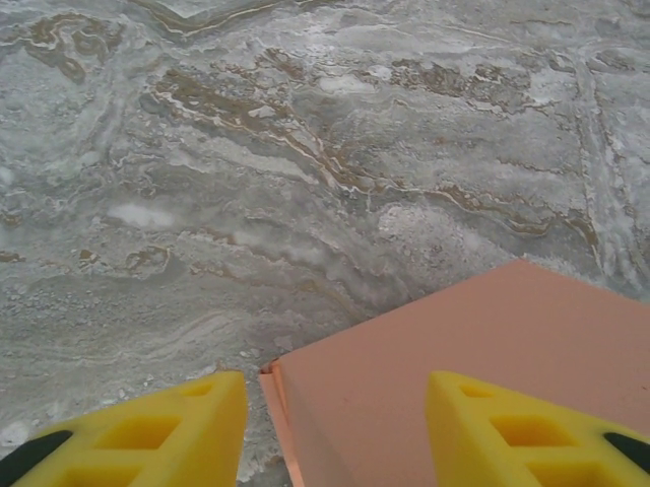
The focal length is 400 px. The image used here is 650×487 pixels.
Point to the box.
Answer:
(405, 395)

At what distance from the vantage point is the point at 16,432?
17.6cm

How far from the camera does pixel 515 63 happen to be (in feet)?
1.047

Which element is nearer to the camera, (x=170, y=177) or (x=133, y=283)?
(x=133, y=283)

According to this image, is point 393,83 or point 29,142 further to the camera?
point 393,83

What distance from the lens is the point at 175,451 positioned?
0.191 ft

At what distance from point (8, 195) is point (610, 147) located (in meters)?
0.411

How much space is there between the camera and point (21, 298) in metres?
0.191

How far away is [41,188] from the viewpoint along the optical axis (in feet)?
0.683

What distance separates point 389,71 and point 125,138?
18.2 centimetres

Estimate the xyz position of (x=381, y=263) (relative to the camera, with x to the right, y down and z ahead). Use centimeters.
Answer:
(3.1, 1.2, 24.1)

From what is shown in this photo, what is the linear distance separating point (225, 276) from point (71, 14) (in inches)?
7.46

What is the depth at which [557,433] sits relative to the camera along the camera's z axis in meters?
0.066

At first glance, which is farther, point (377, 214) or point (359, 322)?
point (377, 214)

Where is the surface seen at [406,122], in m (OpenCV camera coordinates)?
(0.053, -0.085, 0.276)

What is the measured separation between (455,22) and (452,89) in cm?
6.7

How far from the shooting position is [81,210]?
0.688 ft

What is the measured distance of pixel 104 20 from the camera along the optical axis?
0.245m
